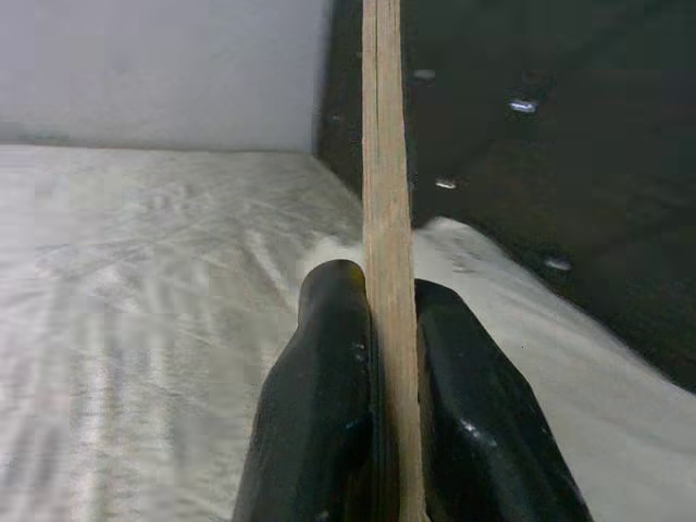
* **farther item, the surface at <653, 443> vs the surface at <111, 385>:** The surface at <111, 385>
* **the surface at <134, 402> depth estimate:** 20.3 in
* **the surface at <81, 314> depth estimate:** 24.6 in
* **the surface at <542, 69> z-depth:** 24.8 in
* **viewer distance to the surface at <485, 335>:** 2.8 in
